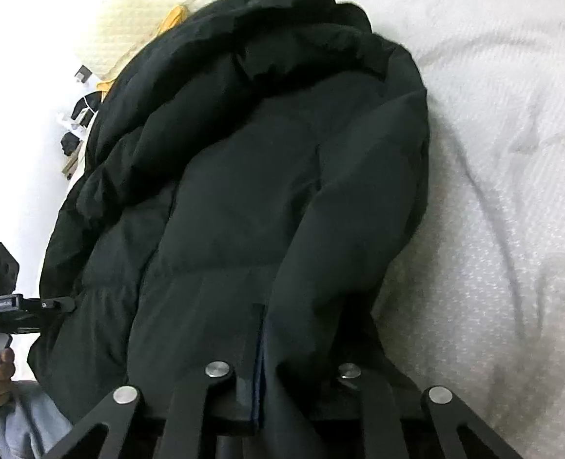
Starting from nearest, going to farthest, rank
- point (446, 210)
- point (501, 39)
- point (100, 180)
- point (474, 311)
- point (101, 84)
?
point (474, 311) < point (446, 210) < point (501, 39) < point (100, 180) < point (101, 84)

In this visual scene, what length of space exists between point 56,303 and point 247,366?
1.228 ft

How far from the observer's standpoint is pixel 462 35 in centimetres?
23.1

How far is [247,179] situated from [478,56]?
25.6cm

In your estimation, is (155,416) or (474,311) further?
(474,311)

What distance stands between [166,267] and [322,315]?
0.192 meters

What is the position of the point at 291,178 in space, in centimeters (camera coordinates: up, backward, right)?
(3.8, -22.4, 0.7)

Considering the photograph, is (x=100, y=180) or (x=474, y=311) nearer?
(x=474, y=311)

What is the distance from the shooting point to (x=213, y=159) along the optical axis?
0.951 feet

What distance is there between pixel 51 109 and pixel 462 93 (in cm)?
206.6

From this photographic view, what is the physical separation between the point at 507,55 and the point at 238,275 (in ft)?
1.039

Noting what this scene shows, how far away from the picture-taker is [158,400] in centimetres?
6.8

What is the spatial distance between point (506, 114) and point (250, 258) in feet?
0.743

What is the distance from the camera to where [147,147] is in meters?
0.291

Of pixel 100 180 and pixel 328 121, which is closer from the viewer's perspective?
pixel 328 121

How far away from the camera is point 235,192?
246 millimetres

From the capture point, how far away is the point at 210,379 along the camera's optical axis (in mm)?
74

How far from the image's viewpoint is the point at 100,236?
37.8cm

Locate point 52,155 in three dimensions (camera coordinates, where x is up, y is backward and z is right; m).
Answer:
(0.448, -1.348, -1.348)

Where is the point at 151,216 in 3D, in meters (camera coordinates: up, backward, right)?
(0.016, -0.317, -0.148)

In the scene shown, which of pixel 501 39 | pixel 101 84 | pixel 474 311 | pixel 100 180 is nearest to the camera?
pixel 474 311

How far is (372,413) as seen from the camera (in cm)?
6.1

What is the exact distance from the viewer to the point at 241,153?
0.271 meters
